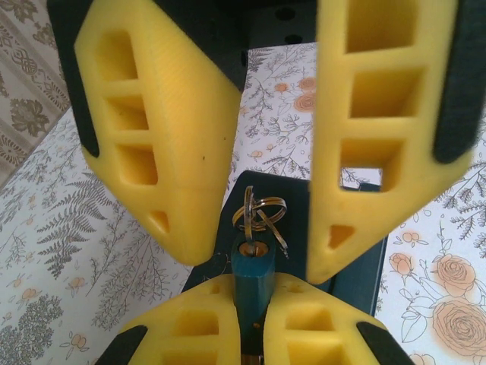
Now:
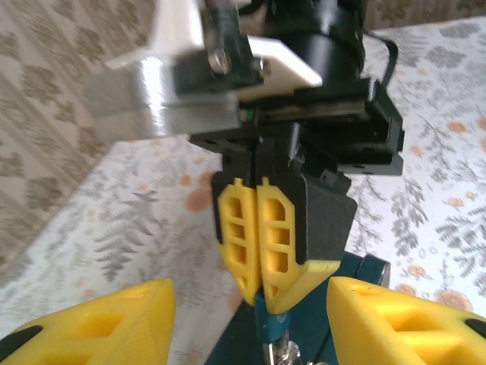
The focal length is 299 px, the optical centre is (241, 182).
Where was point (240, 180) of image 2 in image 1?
moved
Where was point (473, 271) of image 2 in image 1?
[472, 232]
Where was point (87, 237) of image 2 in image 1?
[27, 227]
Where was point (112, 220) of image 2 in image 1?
[57, 205]
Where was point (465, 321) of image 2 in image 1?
on the gripper
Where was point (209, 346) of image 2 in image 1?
hidden
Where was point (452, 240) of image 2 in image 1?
[447, 200]
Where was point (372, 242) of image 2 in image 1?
hidden
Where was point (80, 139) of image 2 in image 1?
[15, 115]
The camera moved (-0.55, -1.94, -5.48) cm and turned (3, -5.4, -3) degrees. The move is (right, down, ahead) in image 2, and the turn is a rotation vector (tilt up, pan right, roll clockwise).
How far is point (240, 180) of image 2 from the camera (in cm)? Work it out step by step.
In image 1: it moved, so can't triangulate
Estimated depth ≈ 14.7 cm
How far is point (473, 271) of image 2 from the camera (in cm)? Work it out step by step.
In image 1: (472, 232)
Lens distortion: small
Corrected for the turn = (472, 232) rotated by (-3, 5.4, 3) degrees = (520, 267)
Disparity in x = 520 - 473 = 47 px
Pixels from centre = 520 - 241 = 279 px
Depth = (focal length × move right - pixels from centre × move ahead) / disparity = (299 × (-0.55) - 279 × (-5.48)) / 47 = (-164.45 - (-1528.92)) / 47 = 1364.47 / 47 = 29.0 cm
